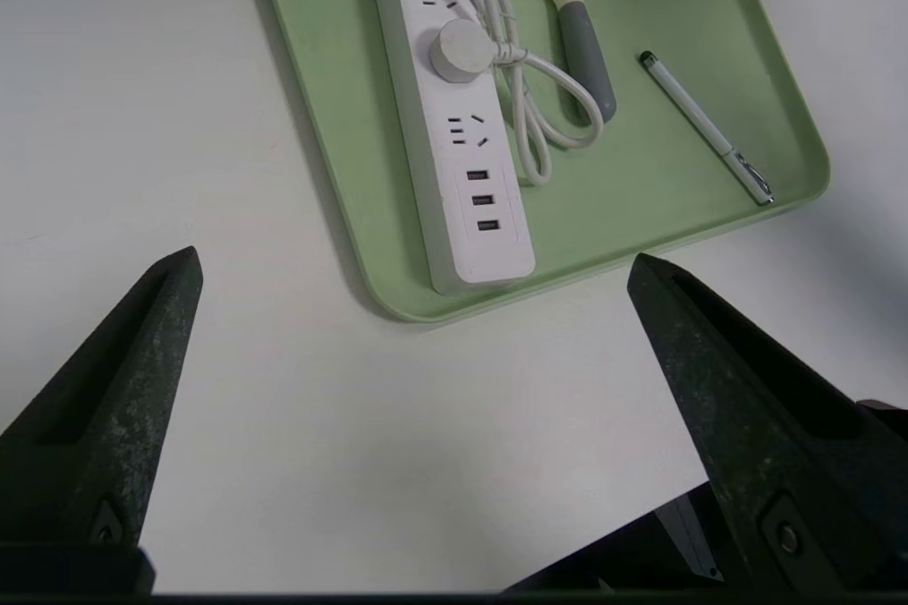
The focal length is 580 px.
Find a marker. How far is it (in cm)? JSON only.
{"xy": [733, 158], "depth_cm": 40.2}
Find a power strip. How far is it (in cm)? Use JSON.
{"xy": [462, 172], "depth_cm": 30.3}
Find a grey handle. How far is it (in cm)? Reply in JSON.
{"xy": [578, 35], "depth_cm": 36.9}
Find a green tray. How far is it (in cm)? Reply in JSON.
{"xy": [641, 194], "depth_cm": 37.6}
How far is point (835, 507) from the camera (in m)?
0.070
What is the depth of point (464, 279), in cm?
29.0
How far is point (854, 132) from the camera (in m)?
0.463
